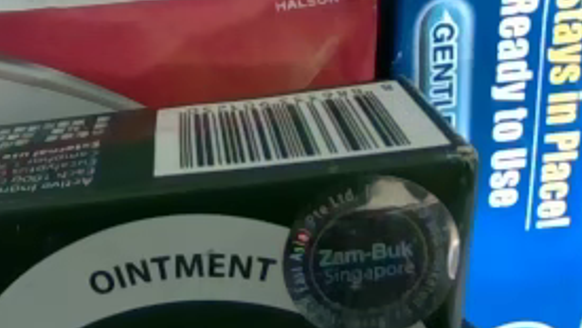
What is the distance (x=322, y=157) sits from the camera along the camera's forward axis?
74mm

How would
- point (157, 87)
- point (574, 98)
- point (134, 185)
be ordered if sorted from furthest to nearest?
point (574, 98) → point (157, 87) → point (134, 185)

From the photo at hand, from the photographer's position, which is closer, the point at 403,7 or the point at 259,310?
the point at 259,310

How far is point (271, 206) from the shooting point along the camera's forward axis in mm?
70

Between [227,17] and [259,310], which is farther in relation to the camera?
[227,17]

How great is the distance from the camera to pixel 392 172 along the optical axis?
7.2 centimetres

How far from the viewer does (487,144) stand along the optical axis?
0.380 feet

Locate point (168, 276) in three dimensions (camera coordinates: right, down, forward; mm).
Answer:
(-13, 12, 71)

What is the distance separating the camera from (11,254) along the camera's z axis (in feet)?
0.22

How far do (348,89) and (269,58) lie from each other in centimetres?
1.3

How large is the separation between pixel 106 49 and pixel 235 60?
0.059 ft

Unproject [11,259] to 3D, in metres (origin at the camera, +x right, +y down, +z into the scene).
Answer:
(-0.029, 0.010, 0.068)

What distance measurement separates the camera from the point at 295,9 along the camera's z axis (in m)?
0.10

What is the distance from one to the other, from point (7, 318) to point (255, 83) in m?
0.05

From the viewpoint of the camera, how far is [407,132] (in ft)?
0.26

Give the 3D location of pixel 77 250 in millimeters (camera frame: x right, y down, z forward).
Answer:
(-22, 9, 68)

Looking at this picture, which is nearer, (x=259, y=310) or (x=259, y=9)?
(x=259, y=310)

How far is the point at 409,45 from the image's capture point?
0.11 meters

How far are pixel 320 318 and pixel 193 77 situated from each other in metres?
0.04

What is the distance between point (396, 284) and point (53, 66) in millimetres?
52

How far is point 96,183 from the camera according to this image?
0.228 ft

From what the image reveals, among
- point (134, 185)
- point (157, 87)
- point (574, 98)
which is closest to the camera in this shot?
point (134, 185)
